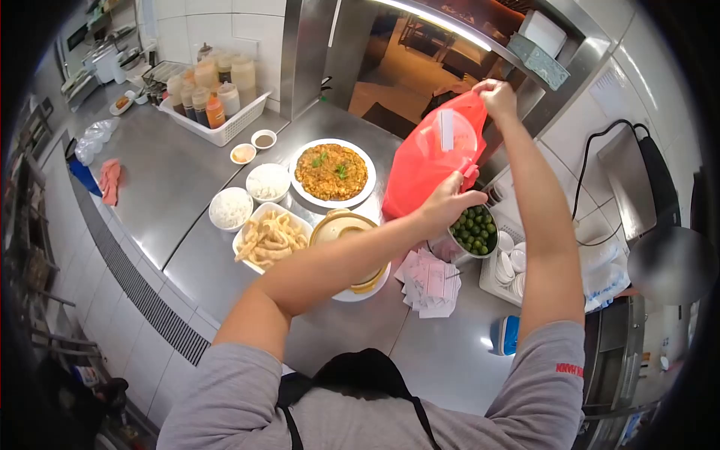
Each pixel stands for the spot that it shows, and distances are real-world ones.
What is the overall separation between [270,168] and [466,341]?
80.4 centimetres

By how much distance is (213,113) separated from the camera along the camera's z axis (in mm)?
473

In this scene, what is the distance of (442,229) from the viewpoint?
26.7cm

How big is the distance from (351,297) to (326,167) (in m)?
0.334

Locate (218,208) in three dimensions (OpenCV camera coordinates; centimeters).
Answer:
(-29.0, -3.4, 42.9)

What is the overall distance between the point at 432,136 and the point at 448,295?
12.99 inches

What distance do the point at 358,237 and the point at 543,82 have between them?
1.393 feet

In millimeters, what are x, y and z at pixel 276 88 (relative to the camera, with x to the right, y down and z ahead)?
(-234, -403, 572)

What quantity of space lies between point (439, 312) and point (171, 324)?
1449 mm

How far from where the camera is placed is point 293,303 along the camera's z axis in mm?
243

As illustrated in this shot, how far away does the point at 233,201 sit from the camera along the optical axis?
0.444 meters

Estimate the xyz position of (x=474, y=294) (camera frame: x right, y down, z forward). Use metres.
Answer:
(0.334, 0.195, 0.565)

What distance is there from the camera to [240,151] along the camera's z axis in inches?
21.49

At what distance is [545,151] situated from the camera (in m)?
0.370

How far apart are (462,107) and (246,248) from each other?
1.799ft

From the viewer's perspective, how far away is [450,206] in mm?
258

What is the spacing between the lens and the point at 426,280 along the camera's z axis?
47.4cm

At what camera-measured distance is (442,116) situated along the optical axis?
36.1 cm
